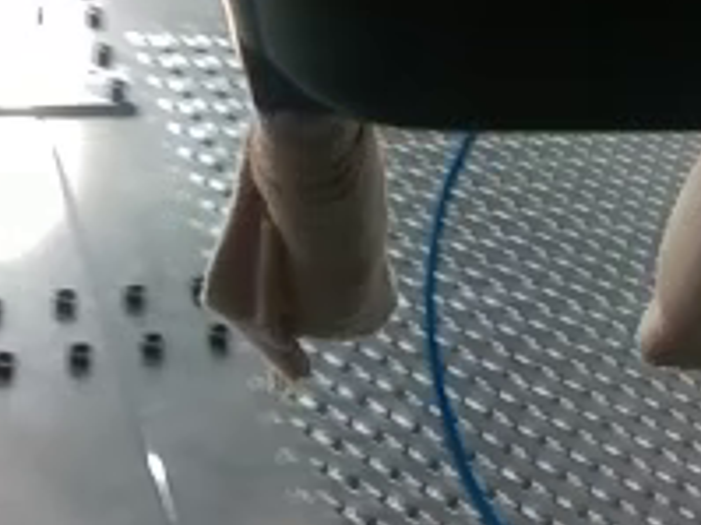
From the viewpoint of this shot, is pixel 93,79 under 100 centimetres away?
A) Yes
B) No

A

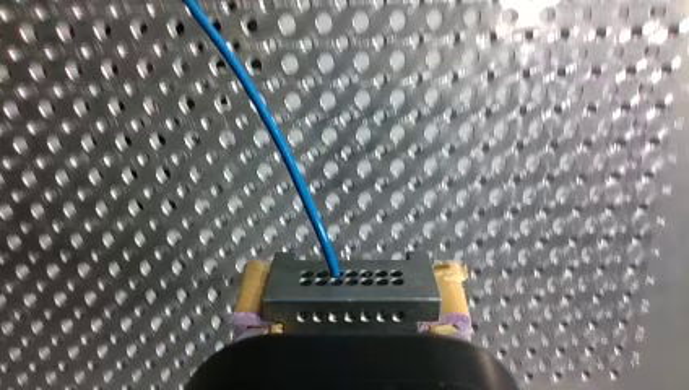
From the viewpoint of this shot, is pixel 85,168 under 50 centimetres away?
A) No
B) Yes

B

